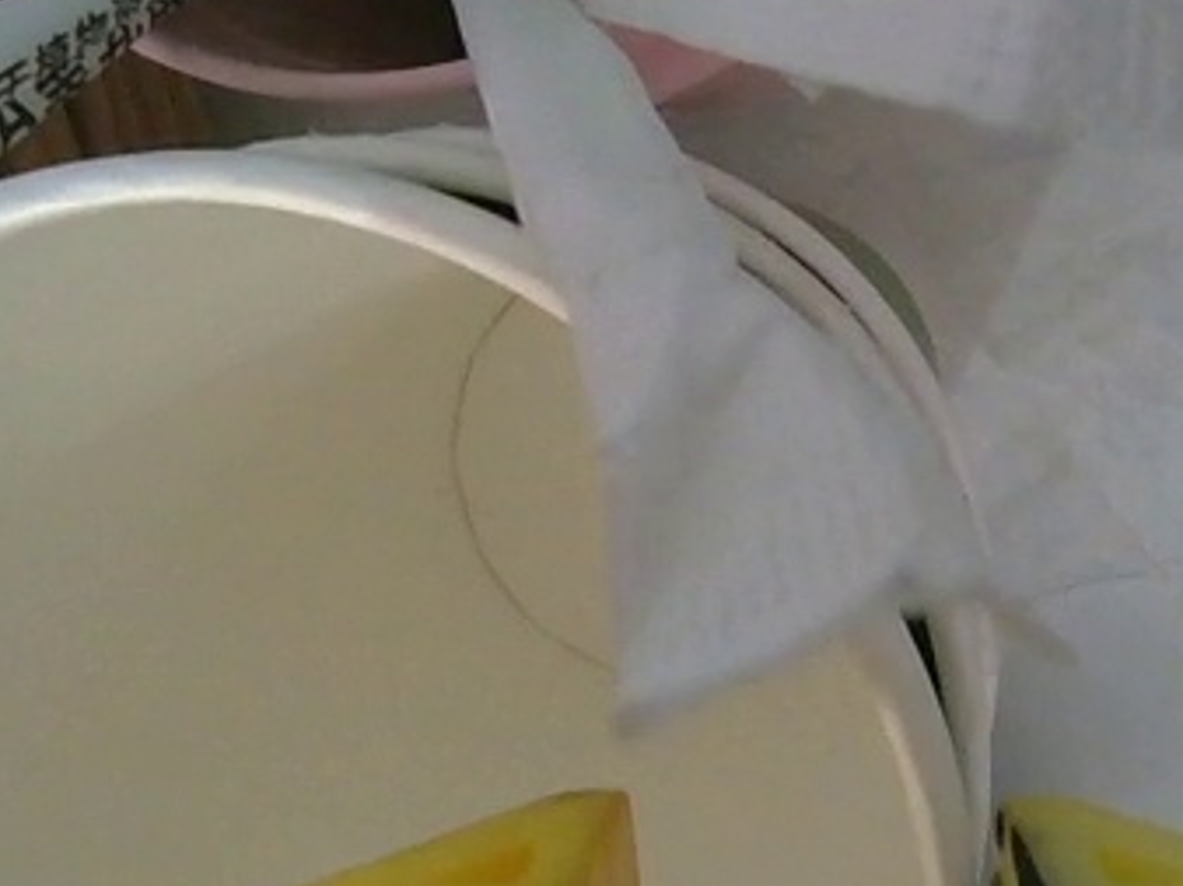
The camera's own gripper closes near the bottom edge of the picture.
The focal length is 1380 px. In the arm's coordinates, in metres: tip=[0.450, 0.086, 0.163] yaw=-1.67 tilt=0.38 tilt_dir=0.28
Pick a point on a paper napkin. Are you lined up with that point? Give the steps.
Paper napkin: at (743, 485)
Spot straight below the gripper: (938, 456)
Offset right in the picture ≈ -0.003 m
Offset up in the picture ≈ 0.028 m (as if seen from straight overhead; perspective puts the point's pixel below the landing spot)
Picture right, in the arm's axes = (cos(yaw), sin(yaw)) = (cos(-1.67), sin(-1.67)) = (-0.099, -0.995)
Picture up, in the arm's axes = (-sin(yaw), cos(yaw)) = (0.995, -0.099)
Move = offset right * picture right + offset up * picture up = -0.003 * (-0.099, -0.995) + 0.028 * (0.995, -0.099) = (0.028, 0.000) m
Goal = tip + move = (0.450, 0.086) + (0.028, 0.000) = (0.478, 0.086) m
Length of the move = sqrt(0.028^2 + 0.000^2) = 0.028 m
Lined up (within 0.02 m)? 0.028 >= 0.02, so no
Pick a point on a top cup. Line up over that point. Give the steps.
Top cup: at (148, 555)
Spot straight below the gripper: (938, 456)
Offset right in the picture ≈ -0.070 m
Offset up in the picture ≈ 0.011 m (as if seen from straight overhead; perspective puts the point's pixel below the landing spot)
Picture right, in the arm's axes = (cos(yaw), sin(yaw)) = (cos(-1.67), sin(-1.67)) = (-0.099, -0.995)
Picture up, in the arm's axes = (-sin(yaw), cos(yaw)) = (0.995, -0.099)
Move = offset right * picture right + offset up * picture up = -0.070 * (-0.099, -0.995) + 0.011 * (0.995, -0.099) = (0.018, 0.069) m
Goal = tip + move = (0.450, 0.086) + (0.018, 0.069) = (0.468, 0.155) m
Length of the move = sqrt(0.018^2 + 0.069^2) = 0.071 m
Lined up to begin with (within 0.02 m)? 0.071 >= 0.02, so no
